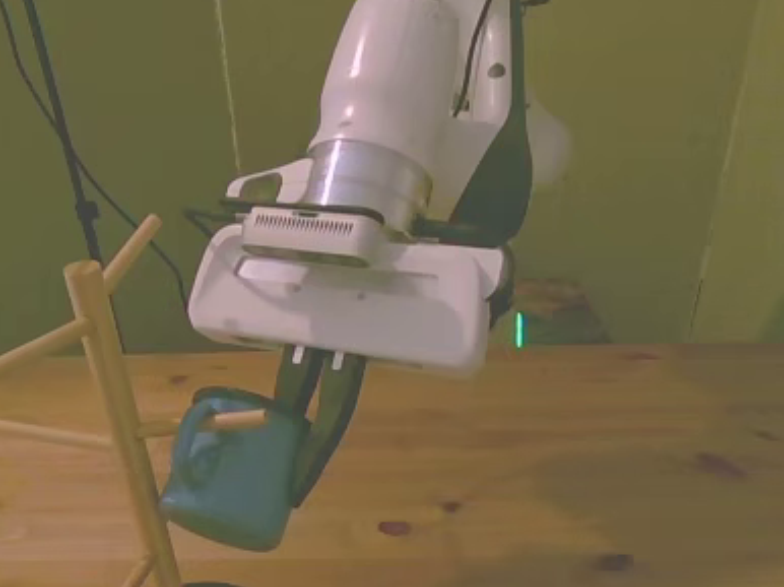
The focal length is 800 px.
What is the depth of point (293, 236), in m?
0.52
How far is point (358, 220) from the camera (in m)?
0.50
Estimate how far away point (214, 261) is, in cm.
53.2
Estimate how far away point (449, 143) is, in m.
0.58
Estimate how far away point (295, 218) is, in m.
0.53
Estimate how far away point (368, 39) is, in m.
0.51
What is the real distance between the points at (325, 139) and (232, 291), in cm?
11.4
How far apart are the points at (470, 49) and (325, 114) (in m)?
0.24
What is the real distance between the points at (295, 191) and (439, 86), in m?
0.12
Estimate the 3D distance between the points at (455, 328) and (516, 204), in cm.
17.0
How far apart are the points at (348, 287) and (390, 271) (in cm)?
2.9
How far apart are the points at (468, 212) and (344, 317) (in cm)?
16.1
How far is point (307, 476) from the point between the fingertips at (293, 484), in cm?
1.7
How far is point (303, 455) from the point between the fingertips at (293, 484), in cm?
2.2
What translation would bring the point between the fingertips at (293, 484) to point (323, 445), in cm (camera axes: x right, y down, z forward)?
1.9, -2.4, -0.5
